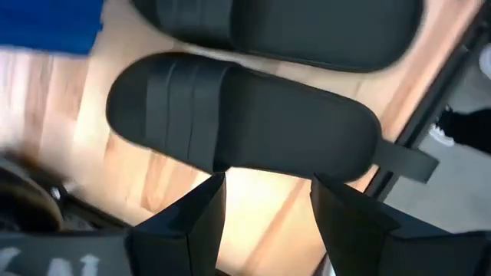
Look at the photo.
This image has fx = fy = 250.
Query: need to line the fingers up with the matt black rubber slide at <245, 126>, which way, left or right?
Result: left
